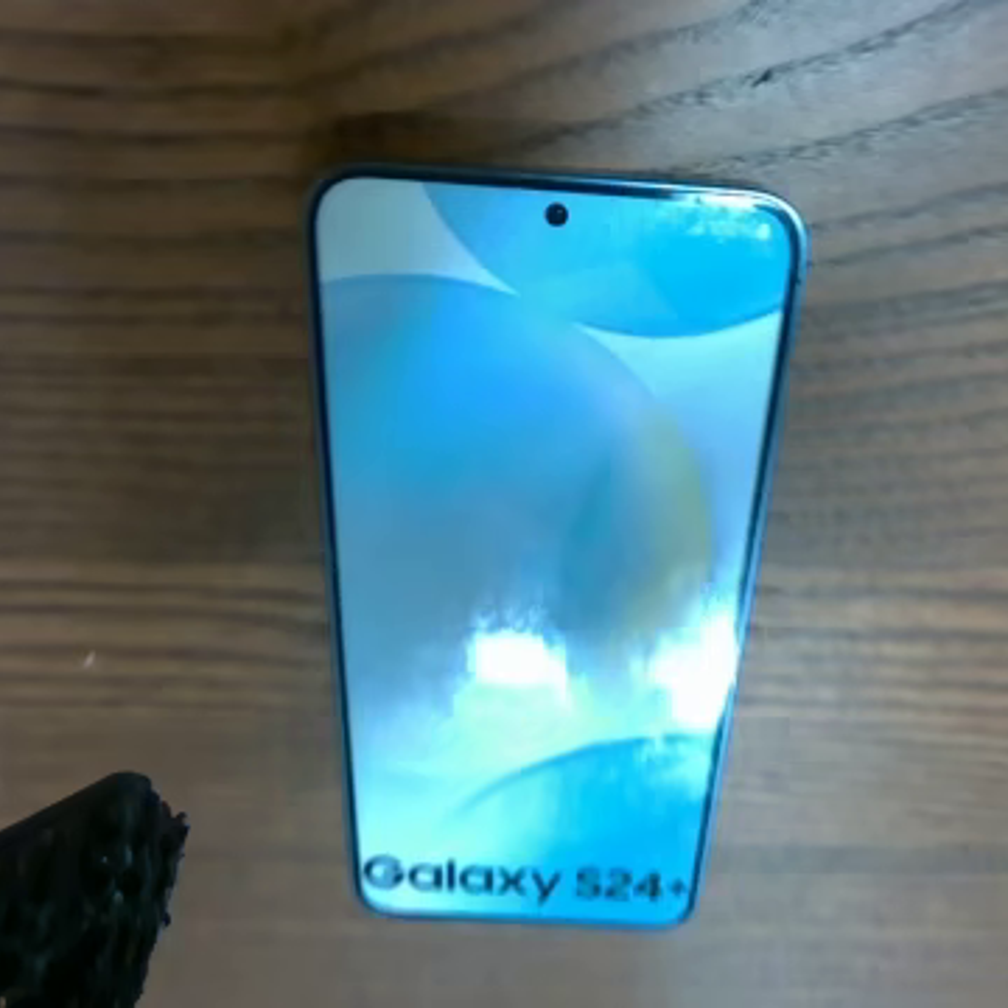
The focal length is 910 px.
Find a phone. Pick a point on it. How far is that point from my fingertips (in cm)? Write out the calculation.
Where the fingertips would meet: pixel (604, 827), depth: about 9.5 cm
Phone: pixel (550, 309), depth: about 14.1 cm
Ahead = object depth - fingertip depth = 14.1 - 9.5 = 4.6 cm
Right of the fingertips: about -0.9 cm
Down from the fingertips: about -6.4 cm
Straight-line distance = sqrt(ahead^2 + right^2 + down^2) = sqrt(4.6^2 + (-0.9)^2 + (-6.4)^2) = 7.9 cm
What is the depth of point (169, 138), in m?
0.14
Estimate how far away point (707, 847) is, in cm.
19.2
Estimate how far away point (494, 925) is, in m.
0.22
